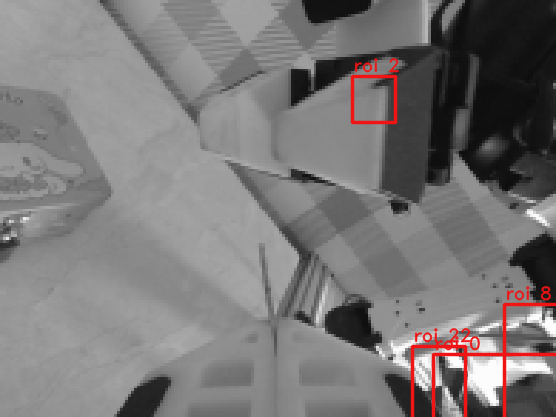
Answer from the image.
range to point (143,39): 29.4 inches
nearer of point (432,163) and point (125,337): Point (432,163)
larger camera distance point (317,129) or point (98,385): Point (98,385)
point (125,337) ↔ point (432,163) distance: 13.1 inches
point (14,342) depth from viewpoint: 10.8 inches
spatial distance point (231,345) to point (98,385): 12.0 inches
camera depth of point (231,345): 3.0 inches
